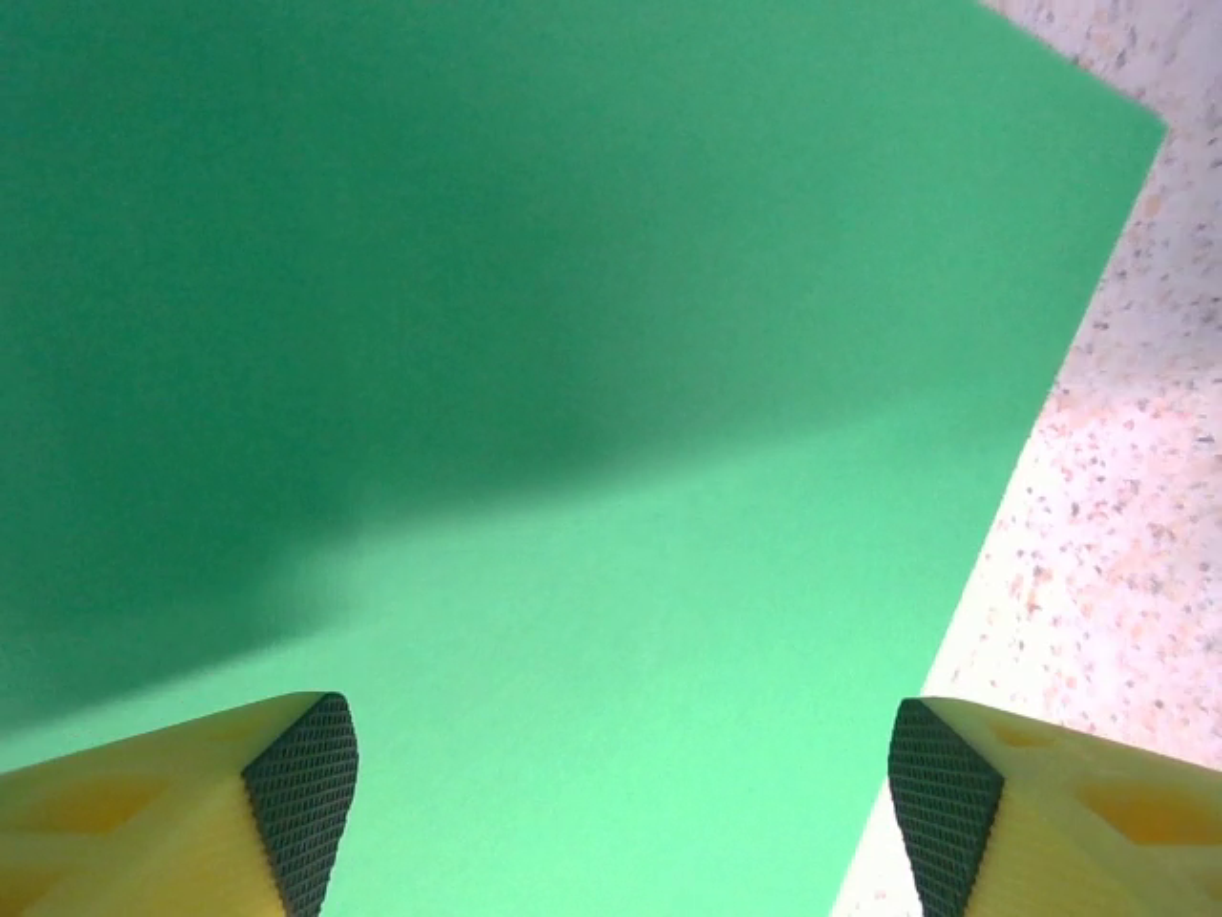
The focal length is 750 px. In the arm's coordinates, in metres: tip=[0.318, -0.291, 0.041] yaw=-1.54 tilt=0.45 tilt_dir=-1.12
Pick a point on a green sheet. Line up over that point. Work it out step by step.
Green sheet: at (541, 377)
Where the gripper would land: (544, 618)
Offset right in the picture ≈ 0.000 m
Offset up in the picture ≈ 0.040 m
Picture right, in the arm's axes = (cos(yaw), sin(yaw)) = (cos(-1.54), sin(-1.54)) = (0.031, -1.000)
Picture up, in the arm's axes = (-sin(yaw), cos(yaw)) = (1.000, 0.031)
Move = offset right × picture right + offset up × picture up = 0.000 × (0.031, -1.000) + 0.040 × (1.000, 0.031) = (0.040, 0.001) m
New position = tip + move = (0.318, -0.291) + (0.040, 0.001) = (0.358, -0.290) m
Length of the move = √(0.040² + 0.001²) = 0.040 m
Already lined up (within 0.02 m)? 0.040 ≥ 0.02, so no
